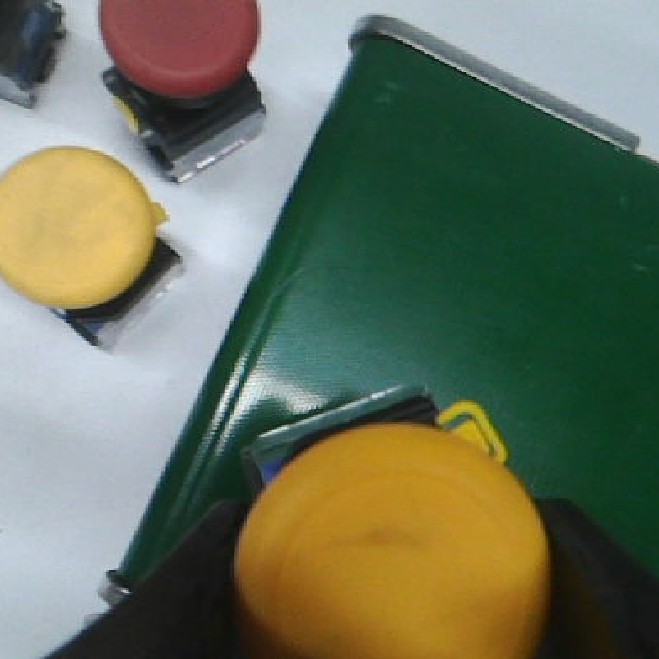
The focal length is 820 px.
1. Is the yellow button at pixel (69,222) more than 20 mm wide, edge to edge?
Yes
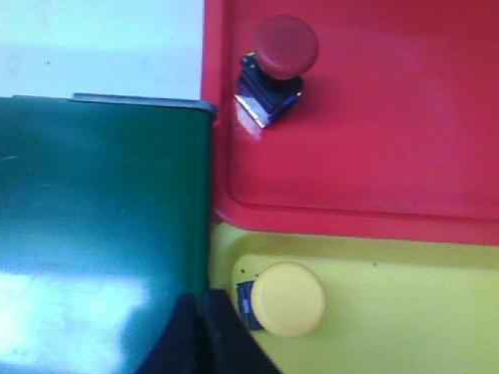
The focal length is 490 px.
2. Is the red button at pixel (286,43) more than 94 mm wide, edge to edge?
No
